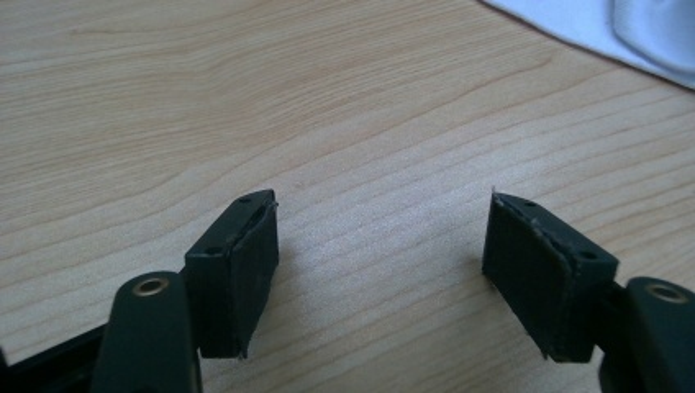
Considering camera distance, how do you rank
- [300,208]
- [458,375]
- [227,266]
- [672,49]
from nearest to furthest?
[227,266], [458,375], [300,208], [672,49]

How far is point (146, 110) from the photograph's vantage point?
13.6cm

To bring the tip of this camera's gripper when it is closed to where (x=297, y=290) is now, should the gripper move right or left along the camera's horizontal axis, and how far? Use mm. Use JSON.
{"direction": "left", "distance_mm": 24}

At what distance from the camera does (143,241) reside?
0.11 meters

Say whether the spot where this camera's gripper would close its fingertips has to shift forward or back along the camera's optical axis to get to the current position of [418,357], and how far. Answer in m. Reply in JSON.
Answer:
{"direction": "back", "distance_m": 0.020}

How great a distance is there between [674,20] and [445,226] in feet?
0.50

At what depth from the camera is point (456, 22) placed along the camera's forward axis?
16.5cm

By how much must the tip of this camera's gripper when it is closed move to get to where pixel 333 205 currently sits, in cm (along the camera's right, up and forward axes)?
(-1.4, 0.5, 0.3)

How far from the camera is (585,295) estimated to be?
0.206 feet

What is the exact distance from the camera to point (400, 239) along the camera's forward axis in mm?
110

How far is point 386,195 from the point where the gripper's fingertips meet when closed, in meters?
0.01

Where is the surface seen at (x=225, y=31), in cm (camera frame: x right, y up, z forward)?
(-5.6, 7.5, 16.1)

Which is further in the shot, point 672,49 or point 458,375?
point 672,49

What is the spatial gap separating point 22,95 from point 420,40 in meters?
0.17

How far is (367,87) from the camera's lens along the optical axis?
0.14m

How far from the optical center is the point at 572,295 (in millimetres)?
63

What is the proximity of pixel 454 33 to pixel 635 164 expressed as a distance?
90mm

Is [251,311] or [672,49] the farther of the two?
[672,49]

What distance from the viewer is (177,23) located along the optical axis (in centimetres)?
16.4

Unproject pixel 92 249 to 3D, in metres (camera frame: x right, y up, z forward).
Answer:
(-0.078, -0.016, 0.108)

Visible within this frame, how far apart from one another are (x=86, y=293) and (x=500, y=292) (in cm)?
11.6

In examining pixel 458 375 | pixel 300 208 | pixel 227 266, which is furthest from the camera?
pixel 300 208

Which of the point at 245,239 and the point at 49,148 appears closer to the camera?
the point at 245,239

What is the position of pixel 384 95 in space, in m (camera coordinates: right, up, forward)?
(0.014, 0.040, 0.141)

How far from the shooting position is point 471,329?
9.7cm

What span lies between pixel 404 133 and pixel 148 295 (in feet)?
0.32
